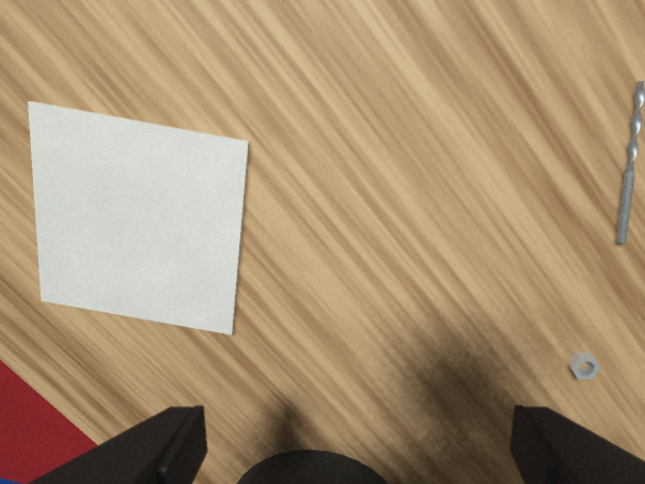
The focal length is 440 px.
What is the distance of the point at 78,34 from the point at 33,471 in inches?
7.86

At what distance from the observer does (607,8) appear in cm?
13.0

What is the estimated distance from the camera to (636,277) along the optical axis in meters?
0.154

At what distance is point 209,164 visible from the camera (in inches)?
6.48

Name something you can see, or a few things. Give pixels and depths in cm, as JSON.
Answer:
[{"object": "nut", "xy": [585, 371], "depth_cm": 16.6}, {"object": "tile", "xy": [138, 217], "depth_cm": 17.5}]

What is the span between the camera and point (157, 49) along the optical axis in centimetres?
15.7

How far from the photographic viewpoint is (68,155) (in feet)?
0.564

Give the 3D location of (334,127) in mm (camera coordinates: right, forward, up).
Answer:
(5, 156, 40)

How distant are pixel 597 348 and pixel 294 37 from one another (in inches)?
6.43

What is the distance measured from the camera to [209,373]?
196 mm

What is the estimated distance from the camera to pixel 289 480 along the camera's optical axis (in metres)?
0.186

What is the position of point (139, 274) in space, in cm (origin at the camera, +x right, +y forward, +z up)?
(-7.1, 18.3, -1.3)

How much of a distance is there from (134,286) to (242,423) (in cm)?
7.6

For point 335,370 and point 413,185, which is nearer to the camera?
point 413,185

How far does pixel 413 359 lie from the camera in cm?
17.9

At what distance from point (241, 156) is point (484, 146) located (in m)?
0.086

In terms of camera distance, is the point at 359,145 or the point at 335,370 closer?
the point at 359,145
